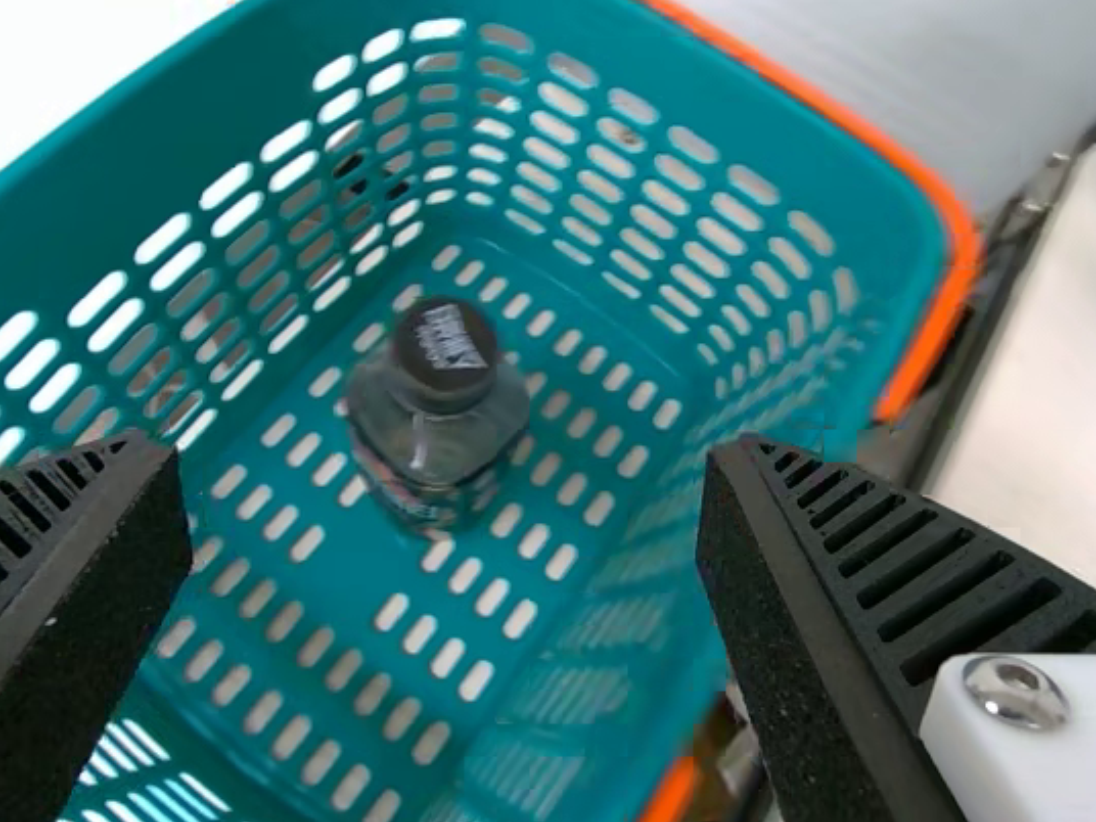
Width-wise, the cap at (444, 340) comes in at 3.4 cm.
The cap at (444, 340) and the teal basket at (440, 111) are 18.6 cm apart.
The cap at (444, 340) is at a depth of 27.8 cm.
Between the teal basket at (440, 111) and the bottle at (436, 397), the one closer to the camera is the bottle.
